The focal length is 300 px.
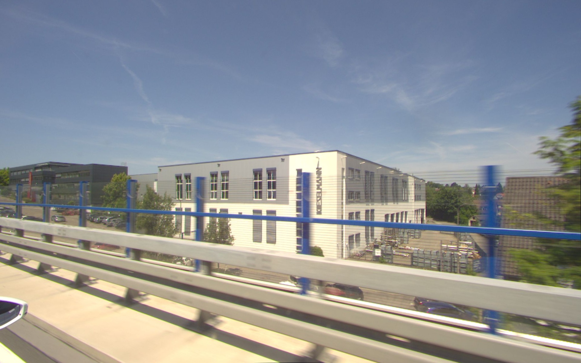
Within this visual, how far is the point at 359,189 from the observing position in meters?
52.1

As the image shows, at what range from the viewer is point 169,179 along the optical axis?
219 ft

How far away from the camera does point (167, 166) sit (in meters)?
67.1

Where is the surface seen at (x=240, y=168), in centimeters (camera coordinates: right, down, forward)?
(-927, -329, 5492)

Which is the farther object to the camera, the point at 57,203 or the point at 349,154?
the point at 349,154

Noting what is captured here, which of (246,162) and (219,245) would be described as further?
(246,162)

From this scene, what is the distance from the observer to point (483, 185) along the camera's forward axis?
2.82m

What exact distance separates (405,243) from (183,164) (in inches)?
1971

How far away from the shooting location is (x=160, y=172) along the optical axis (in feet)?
224

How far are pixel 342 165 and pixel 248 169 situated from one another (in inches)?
692

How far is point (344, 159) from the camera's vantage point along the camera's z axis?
4664 centimetres

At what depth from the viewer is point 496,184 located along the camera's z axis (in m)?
2.72

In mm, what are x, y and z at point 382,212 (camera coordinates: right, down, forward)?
(19785, 5340, 64050)

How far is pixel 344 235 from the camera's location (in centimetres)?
4658

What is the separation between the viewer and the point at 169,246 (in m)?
26.7

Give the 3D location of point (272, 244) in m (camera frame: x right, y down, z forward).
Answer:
(-3.16, 9.39, 50.46)

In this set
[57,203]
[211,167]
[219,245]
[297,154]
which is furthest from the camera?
[211,167]

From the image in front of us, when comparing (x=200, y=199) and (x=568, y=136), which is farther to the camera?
(x=568, y=136)

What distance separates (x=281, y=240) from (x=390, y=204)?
32358 millimetres

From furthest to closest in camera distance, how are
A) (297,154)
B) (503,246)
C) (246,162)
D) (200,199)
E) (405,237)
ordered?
1. (405,237)
2. (246,162)
3. (297,154)
4. (503,246)
5. (200,199)

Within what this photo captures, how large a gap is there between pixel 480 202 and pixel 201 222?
383 cm

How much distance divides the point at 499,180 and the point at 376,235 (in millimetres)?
60302

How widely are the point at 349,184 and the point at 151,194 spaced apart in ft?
101
